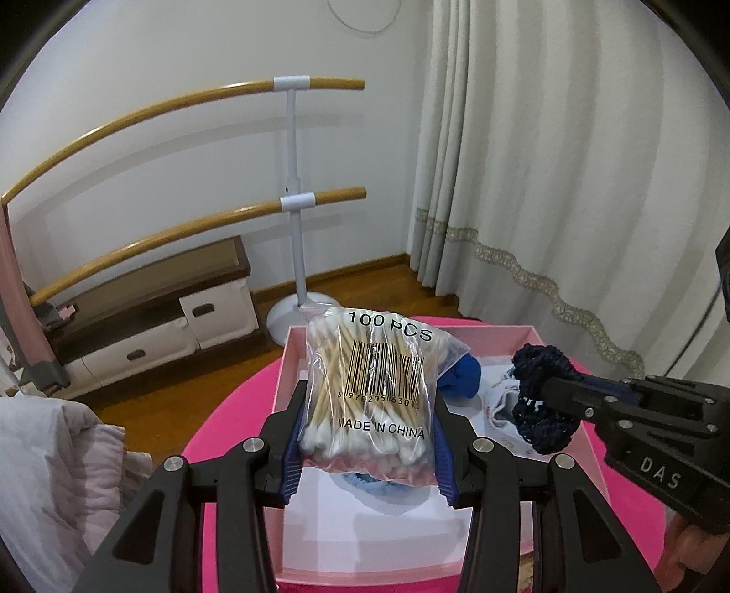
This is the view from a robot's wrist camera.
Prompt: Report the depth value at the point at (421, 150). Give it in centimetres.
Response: 141.2 centimeters.

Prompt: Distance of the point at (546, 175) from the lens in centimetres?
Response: 84.7 centimeters.

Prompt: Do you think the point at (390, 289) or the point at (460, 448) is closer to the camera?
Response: The point at (460, 448).

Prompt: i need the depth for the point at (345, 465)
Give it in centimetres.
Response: 9.5 centimeters.

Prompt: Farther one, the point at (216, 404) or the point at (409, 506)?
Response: The point at (216, 404).

